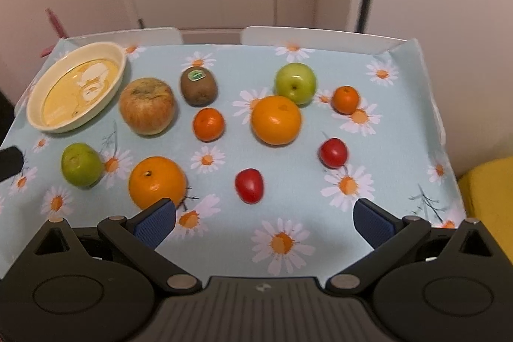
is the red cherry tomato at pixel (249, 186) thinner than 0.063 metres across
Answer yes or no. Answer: Yes.
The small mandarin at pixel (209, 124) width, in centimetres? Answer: 4.0 centimetres.
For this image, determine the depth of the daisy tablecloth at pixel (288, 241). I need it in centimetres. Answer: 26.2 centimetres.
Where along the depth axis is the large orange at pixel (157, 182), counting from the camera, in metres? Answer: 0.255 metres.
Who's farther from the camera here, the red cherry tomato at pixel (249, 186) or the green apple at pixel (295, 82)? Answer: The green apple.
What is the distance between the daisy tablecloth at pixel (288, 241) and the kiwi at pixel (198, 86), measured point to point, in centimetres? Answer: 21.9 centimetres.
